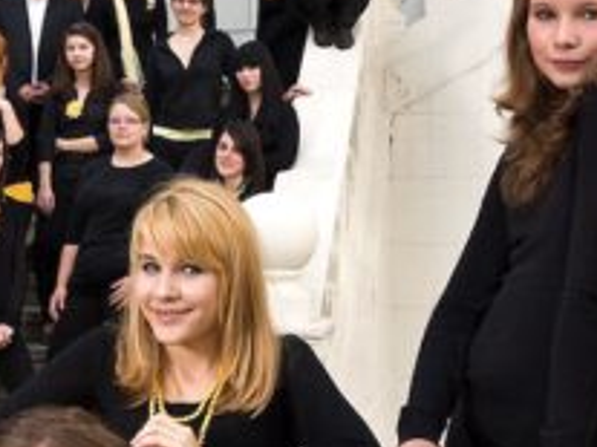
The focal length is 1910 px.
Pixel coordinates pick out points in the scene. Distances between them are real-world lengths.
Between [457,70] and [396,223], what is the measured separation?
929 mm

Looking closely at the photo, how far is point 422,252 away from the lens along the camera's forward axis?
1072cm

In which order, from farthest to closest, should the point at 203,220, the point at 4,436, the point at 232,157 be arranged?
the point at 232,157
the point at 203,220
the point at 4,436

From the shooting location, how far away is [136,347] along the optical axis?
311 cm

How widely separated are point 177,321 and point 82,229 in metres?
4.83

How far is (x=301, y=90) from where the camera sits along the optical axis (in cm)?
957

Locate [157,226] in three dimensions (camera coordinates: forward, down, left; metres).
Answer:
(3.06, 0.00, 0.22)

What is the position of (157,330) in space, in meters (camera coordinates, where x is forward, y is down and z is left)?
(3.06, 0.17, 0.23)

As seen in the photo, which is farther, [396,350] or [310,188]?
[396,350]

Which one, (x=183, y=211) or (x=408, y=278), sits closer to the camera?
(x=183, y=211)

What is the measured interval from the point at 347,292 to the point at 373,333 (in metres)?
1.22

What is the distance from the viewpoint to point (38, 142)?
9.19 meters

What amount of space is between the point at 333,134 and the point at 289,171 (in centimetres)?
33

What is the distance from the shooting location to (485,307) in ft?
10.3

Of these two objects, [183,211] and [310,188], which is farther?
[310,188]

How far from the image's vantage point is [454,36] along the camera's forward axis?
1051 cm

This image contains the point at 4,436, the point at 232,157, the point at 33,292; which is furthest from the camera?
the point at 33,292

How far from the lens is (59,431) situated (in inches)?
82.5

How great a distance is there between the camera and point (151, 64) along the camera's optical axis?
9067 mm

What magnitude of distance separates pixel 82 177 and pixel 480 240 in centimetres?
551

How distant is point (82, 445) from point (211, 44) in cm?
701

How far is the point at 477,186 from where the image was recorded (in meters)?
10.6

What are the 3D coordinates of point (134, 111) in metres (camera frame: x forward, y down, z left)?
(7.70, -0.45, 0.66)
